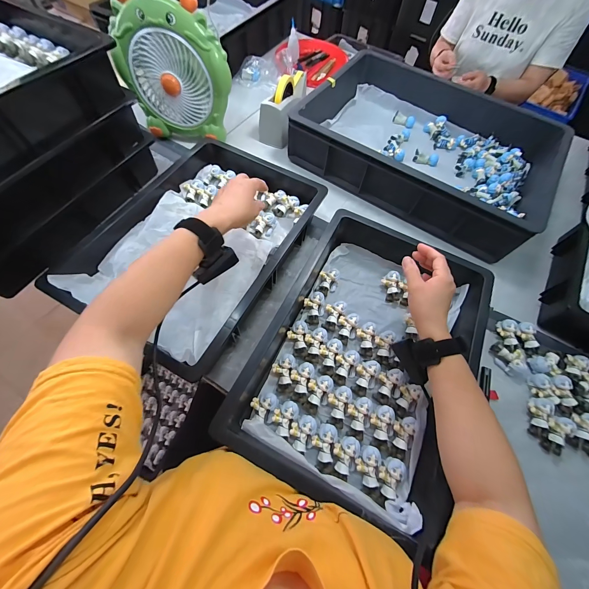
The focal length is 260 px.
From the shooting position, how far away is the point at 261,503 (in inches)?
10.53

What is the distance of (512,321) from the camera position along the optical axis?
1.641 feet

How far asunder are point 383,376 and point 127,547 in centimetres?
38.2

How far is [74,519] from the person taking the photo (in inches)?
6.56

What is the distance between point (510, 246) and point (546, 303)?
0.133 meters

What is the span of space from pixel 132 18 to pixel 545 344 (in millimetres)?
1050

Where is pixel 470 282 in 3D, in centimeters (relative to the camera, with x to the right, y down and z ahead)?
(33.5, -2.3, 49.5)

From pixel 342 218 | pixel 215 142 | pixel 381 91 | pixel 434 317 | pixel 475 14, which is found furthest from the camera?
pixel 475 14

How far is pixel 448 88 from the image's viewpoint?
0.728 m

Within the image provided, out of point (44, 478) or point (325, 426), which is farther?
point (325, 426)

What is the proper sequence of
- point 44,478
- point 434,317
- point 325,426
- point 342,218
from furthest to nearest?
point 342,218
point 325,426
point 434,317
point 44,478

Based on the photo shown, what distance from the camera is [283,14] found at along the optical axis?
3.236 feet

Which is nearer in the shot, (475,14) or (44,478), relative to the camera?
(44,478)

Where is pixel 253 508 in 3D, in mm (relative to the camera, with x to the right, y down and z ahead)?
(-40, 212, 257)

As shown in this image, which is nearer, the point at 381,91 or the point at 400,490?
the point at 400,490

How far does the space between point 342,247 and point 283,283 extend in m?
0.153

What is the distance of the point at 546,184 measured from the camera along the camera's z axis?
0.565 m

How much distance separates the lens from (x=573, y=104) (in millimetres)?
1503

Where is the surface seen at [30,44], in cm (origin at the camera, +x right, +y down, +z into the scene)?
(-50.7, -47.9, 49.9)

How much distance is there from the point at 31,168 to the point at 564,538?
101.6 cm

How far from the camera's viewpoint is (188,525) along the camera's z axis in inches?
8.18

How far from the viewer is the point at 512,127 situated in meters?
0.691

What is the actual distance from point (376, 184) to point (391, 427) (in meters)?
0.514
